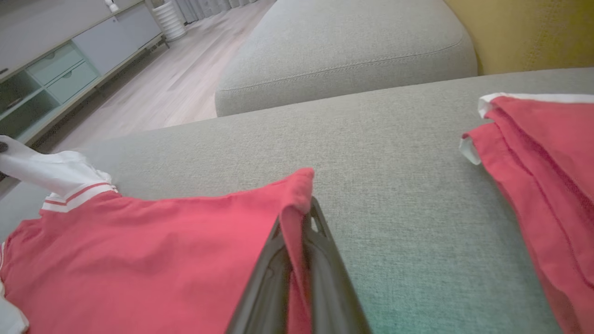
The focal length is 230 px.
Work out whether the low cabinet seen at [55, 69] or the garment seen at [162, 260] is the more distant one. The low cabinet
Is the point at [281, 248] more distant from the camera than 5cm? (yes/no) Yes
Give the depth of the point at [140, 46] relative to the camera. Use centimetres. 222.7cm
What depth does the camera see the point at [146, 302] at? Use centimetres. 15.6cm
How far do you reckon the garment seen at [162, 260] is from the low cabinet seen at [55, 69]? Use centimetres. 234.5cm
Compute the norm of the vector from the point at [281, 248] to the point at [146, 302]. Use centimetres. 14.0cm
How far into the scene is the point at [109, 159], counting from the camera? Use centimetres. 35.4cm
